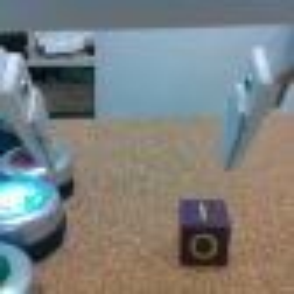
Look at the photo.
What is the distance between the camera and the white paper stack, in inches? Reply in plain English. The range from the camera to the white paper stack is 58.6 inches.
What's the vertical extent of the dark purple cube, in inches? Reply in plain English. In this pose, the height of the dark purple cube is 1.4 inches.
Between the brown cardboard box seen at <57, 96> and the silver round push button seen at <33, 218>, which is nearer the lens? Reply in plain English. Of the silver round push button seen at <33, 218> and the brown cardboard box seen at <57, 96>, nearest the camera position is the silver round push button.
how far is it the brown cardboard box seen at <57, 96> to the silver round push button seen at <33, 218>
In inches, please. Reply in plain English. distance from the brown cardboard box seen at <57, 96> to the silver round push button seen at <33, 218> is roughly 51.8 inches
